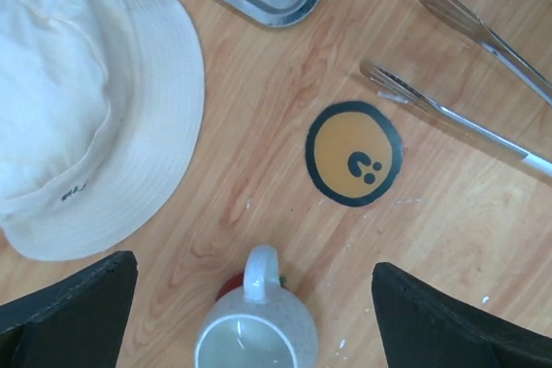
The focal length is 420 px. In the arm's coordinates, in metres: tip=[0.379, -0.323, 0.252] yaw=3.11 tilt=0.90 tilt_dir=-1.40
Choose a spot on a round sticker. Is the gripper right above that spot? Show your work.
Round sticker: at (354, 141)
Where the gripper would land: (320, 236)
Offset right in the image ≈ 0.028 m
Offset up in the image ≈ 0.084 m
Image right, in the arm's axes = (cos(yaw), sin(yaw)) = (cos(3.11), sin(3.11)) = (-1.000, 0.032)
Image up, in the arm's axes = (-sin(yaw), cos(yaw)) = (-0.032, -1.000)
Move = offset right × image right + offset up × image up = 0.028 × (-1.000, 0.032) + 0.084 × (-0.032, -1.000) = (-0.031, -0.083) m
Goal = tip + move = (0.379, -0.323) + (-0.031, -0.083) = (0.348, -0.406) m
Length of the move = √((-0.031)² + (-0.083)²) = 0.089 m
Lined up (within 0.02 m)? 0.089 ≥ 0.02, so no
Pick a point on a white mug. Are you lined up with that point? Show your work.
White mug: at (257, 344)
Where the gripper would land: (320, 236)
Offset right in the image ≈ -0.054 m
Offset up in the image ≈ -0.102 m
Image right, in the arm's axes = (cos(yaw), sin(yaw)) = (cos(3.11), sin(3.11)) = (-1.000, 0.032)
Image up, in the arm's axes = (-sin(yaw), cos(yaw)) = (-0.032, -1.000)
Move = offset right × image right + offset up × image up = -0.054 × (-1.000, 0.032) + (-0.102) × (-0.032, -1.000) = (0.057, 0.100) m
Goal = tip + move = (0.379, -0.323) + (0.057, 0.100) = (0.436, -0.223) m
Length of the move = √(0.057² + 0.100²) = 0.115 m
Lined up (within 0.02 m)? 0.115 ≥ 0.02, so no
